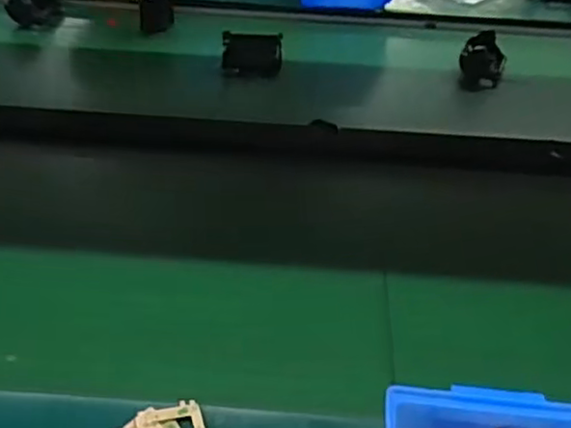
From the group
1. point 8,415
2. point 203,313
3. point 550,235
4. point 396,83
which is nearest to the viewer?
point 8,415

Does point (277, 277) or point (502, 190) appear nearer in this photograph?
point (277, 277)

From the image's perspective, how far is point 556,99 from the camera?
0.757 metres

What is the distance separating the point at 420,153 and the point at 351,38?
8.06 inches

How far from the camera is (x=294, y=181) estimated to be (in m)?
0.866

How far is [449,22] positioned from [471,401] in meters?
0.685

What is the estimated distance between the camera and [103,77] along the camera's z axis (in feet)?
2.746

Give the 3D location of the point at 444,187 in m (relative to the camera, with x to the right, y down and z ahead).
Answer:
(0.206, -0.034, 0.824)

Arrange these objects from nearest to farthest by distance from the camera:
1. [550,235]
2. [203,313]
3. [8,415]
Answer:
1. [8,415]
2. [203,313]
3. [550,235]

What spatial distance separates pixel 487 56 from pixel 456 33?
0.158 metres

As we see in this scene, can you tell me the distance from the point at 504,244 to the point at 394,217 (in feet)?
0.474

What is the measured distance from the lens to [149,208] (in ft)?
2.731

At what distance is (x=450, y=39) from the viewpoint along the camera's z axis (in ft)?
2.890

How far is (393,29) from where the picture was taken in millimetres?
903

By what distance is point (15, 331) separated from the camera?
445 millimetres

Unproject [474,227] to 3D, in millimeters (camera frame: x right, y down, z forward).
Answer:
(242, 17, 813)

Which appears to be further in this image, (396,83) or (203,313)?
(396,83)

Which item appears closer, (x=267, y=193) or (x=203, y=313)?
(x=203, y=313)

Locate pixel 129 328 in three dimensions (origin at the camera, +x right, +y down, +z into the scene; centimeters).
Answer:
(-11.8, 8.7, 47.6)

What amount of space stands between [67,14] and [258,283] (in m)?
0.529

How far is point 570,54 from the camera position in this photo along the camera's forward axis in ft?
3.007

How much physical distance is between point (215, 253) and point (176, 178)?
0.115 metres

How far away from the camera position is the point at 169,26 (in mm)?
847
